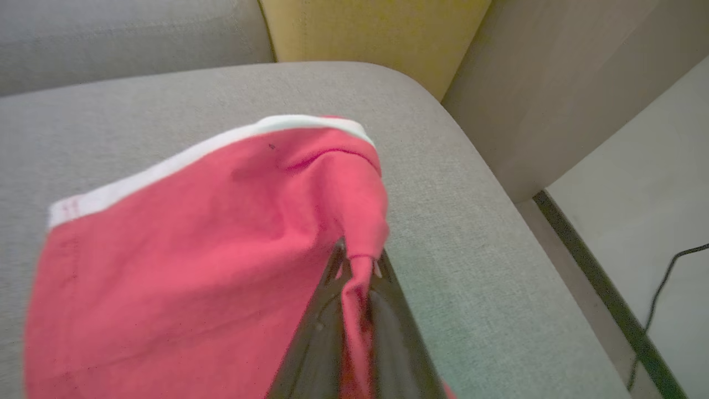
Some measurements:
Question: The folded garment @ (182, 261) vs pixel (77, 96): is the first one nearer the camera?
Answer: yep

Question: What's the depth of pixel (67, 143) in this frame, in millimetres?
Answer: I'd say 188 millimetres.

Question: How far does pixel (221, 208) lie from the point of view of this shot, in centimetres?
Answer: It's 16.1 centimetres away.

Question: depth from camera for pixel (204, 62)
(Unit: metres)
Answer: It's 0.380 metres away.

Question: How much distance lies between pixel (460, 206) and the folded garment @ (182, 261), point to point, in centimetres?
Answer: It comes to 19.5 centimetres.

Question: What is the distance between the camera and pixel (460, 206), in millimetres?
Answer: That's 217 millimetres.

